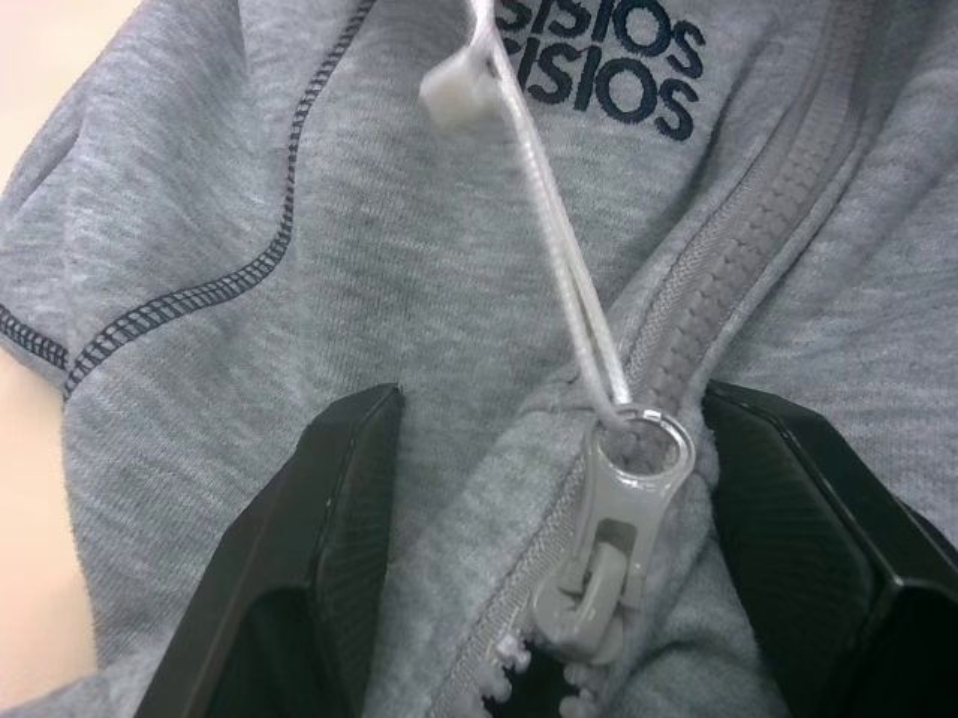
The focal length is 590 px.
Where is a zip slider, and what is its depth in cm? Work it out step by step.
Pixel: (577, 599)
Edge pixels: (561, 654), (655, 410)
Span in the image = √((655 − 561)² + (654 − 410)²) = 261 px
Actual span ≈ 3.3 cm
Distance = focal length × actual span ÷ span in the image = 590 × 3.3 ÷ 261 = 7.5 cm
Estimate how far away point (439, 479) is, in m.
0.099
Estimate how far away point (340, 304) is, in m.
0.102
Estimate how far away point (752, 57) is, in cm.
10.9
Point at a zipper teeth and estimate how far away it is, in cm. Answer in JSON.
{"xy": [797, 175], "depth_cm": 9.9}
